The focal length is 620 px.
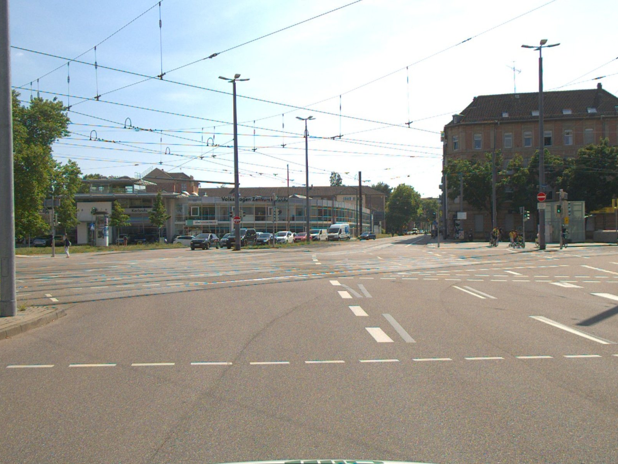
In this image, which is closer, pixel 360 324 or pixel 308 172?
pixel 360 324

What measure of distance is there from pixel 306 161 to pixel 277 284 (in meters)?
56.4

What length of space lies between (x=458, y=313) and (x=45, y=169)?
64188 millimetres

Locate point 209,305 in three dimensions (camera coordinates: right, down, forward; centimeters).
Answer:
(-216, 152, 1358)

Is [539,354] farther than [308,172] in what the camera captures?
No

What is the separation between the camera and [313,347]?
8.80m

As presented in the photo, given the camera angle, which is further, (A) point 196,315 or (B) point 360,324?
(A) point 196,315

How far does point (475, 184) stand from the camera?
76699 millimetres

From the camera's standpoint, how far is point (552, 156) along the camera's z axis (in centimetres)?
7878

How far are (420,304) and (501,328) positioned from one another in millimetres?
3303

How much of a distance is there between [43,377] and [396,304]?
856 centimetres

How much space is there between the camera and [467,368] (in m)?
7.45

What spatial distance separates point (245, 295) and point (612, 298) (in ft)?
29.4

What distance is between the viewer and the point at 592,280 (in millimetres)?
20013

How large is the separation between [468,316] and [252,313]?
4218 millimetres

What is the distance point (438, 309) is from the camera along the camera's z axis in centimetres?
1309

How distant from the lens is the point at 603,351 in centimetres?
862

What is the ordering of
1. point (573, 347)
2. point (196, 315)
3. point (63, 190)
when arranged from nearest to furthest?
point (573, 347) < point (196, 315) < point (63, 190)

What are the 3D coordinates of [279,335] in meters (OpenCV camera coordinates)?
(-0.46, 1.53, 9.76)

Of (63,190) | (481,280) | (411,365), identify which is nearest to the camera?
(411,365)

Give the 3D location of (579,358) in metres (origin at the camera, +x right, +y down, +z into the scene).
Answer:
(3.48, 1.55, 8.08)

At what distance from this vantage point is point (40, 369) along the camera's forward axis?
715 centimetres

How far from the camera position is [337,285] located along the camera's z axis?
17.8 meters
